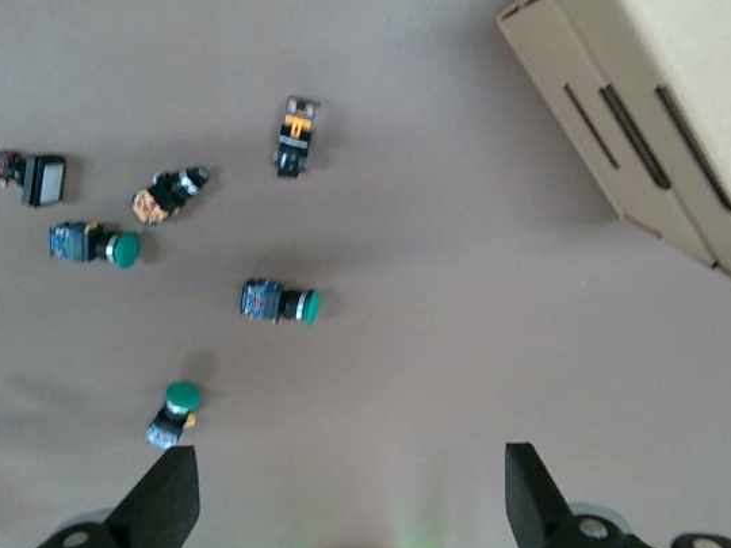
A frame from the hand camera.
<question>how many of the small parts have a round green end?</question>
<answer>there are three small parts with a green end.</answer>
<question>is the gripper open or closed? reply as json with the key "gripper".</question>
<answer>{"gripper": "open"}</answer>
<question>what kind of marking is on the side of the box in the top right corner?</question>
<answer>it has dark straight stripes or slots running along its side.</answer>
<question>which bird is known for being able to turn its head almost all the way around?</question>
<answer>owls can turn their heads almost all the way around.</answer>
<question>Estimate how far from the lens the cardboard box at pixel (x=708, y=99) is. (in mm) Leave out the unit.</question>
<answer>261</answer>
